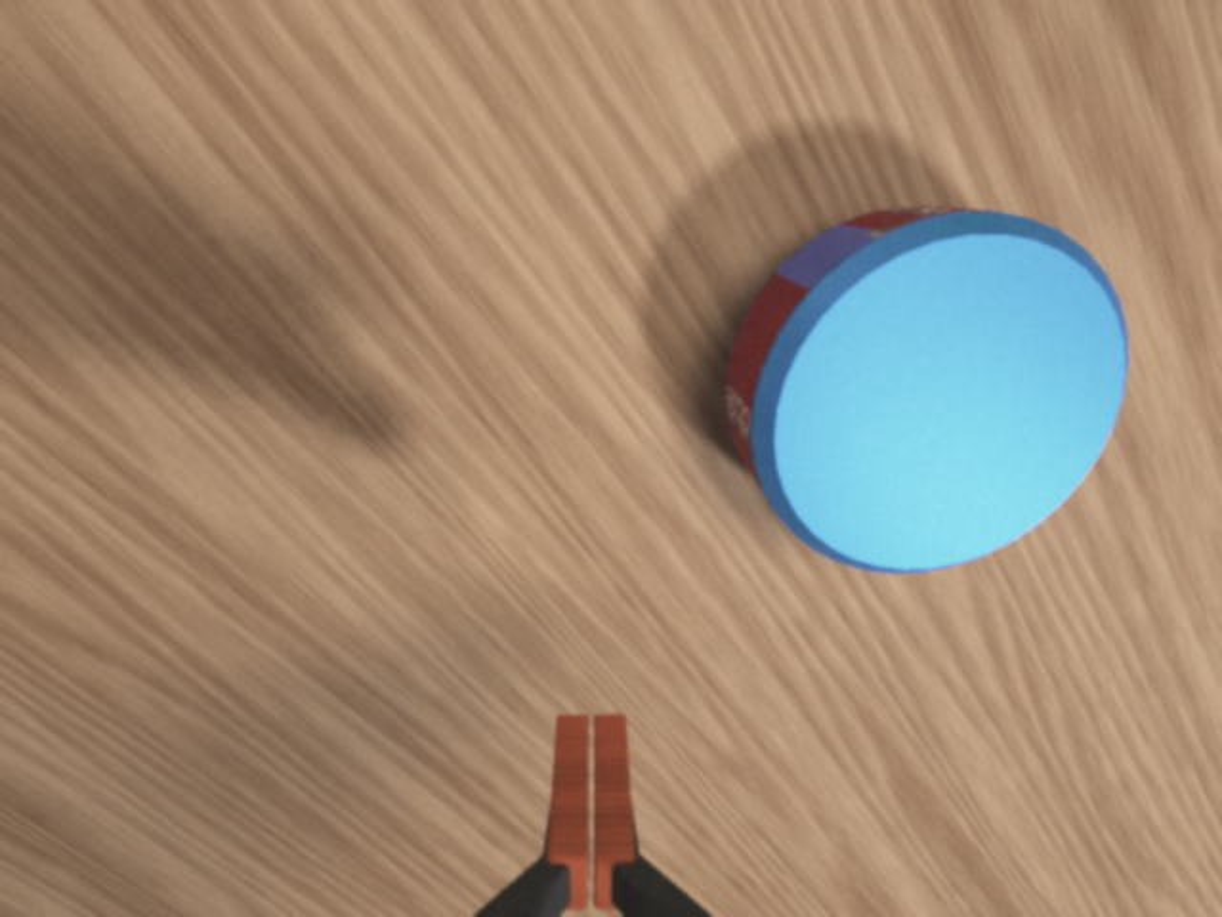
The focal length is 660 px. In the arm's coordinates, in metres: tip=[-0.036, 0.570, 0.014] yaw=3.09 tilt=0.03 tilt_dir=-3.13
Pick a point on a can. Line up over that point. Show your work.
Can: at (927, 384)
Spot straight below the gripper: (583, 547)
Offset right in the picture: about 0.072 m
Offset up in the picture: about 0.060 m
Picture right, in the arm's axes = (cos(yaw), sin(yaw)) = (cos(3.09), sin(3.09)) = (-0.999, 0.052)
Picture up, in the arm's axes = (-sin(yaw), cos(yaw)) = (-0.052, -0.999)
Move = offset right * picture right + offset up * picture up = 0.072 * (-0.999, 0.052) + 0.060 * (-0.052, -0.999) = (-0.075, -0.056) m
Target = tip + move = (-0.036, 0.570) + (-0.075, -0.056) = (-0.111, 0.514) m
Length of the move = sqrt((-0.075)^2 + (-0.056)^2) = 0.094 m
Lined up already (within 0.02 m)? 0.094 >= 0.02, so no
